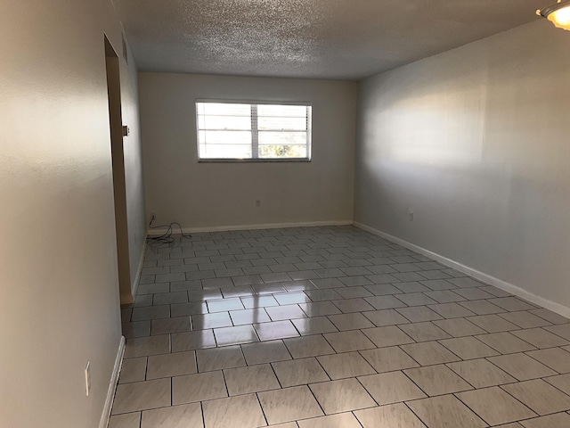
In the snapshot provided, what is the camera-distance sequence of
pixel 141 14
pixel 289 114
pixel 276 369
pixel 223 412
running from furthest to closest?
pixel 289 114, pixel 141 14, pixel 276 369, pixel 223 412

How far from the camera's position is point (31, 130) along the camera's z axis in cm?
109

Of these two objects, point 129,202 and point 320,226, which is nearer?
point 129,202

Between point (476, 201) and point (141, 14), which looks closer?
point (141, 14)

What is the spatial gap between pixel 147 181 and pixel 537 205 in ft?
15.8

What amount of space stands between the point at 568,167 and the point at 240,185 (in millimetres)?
4325

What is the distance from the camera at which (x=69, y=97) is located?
1550 mm

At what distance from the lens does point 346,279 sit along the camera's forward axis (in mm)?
4156

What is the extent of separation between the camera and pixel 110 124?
3.21 metres

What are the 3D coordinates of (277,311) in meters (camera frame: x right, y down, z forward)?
(-0.06, 0.76, 3.34)

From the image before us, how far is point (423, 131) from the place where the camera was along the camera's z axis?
502cm

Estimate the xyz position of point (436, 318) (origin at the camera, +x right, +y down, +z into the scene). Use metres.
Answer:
(1.14, 0.79, 3.23)

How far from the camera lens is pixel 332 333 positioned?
2971 mm

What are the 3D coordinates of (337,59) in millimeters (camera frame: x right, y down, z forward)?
(601, -1782, 4953)

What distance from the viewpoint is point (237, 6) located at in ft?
10.1

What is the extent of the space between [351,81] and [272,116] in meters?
1.36

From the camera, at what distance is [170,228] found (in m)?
6.27

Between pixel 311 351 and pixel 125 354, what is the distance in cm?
115

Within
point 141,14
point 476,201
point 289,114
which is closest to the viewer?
point 141,14

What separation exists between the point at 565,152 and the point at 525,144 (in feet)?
1.26

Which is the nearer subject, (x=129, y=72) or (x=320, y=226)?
(x=129, y=72)

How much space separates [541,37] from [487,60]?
601 mm

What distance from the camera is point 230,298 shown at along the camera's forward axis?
3621mm
